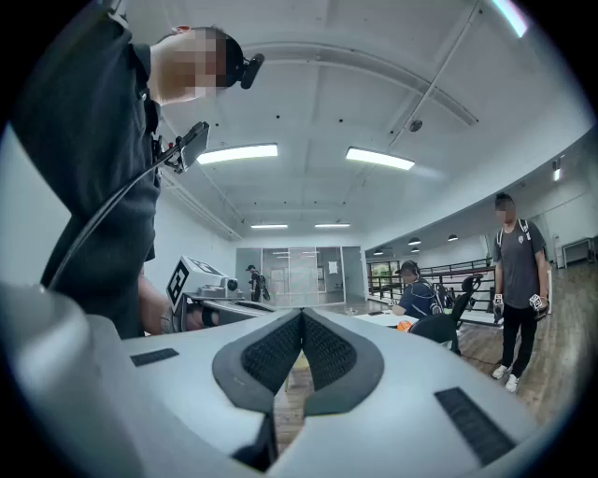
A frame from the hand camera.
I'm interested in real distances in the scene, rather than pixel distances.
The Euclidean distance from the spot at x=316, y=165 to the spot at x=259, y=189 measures 1.8 m.
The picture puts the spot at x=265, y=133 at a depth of 2.1 m.
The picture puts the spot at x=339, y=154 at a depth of 2.7 m.
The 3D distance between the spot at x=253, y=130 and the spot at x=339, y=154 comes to 1.8 m.
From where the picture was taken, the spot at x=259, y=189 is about 3.8 m away.
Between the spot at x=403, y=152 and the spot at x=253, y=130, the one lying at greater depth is the spot at x=403, y=152.
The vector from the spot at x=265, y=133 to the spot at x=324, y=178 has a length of 1.9 m.
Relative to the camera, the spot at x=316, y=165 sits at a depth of 3.1 m.
